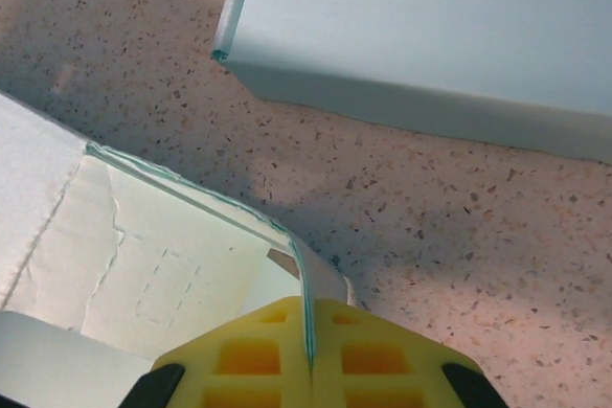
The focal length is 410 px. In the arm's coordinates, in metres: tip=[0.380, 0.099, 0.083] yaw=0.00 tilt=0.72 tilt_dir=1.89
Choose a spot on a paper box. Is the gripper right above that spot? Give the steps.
Paper box: pixel (486, 27)
Going straight down, the gripper lands at: (360, 293)
Offset right in the image ≈ 0.048 m
Offset up in the image ≈ 0.081 m
Image right, in the arm's axes = (cos(yaw), sin(yaw)) = (cos(0.00), sin(0.00)) = (1.000, 0.000)
Image up, in the arm's axes = (-sin(yaw), cos(yaw)) = (0.000, 1.000)
Move = offset right * image right + offset up * image up = 0.048 * (1.000, 0.000) + 0.081 * (0.000, 1.000) = (0.048, 0.081) m
Goal = tip + move = (0.380, 0.099) + (0.048, 0.081) = (0.428, 0.180) m
Length of the move = sqrt(0.048^2 + 0.081^2) = 0.094 m
Lined up (within 0.02 m)? 0.094 >= 0.02, so no
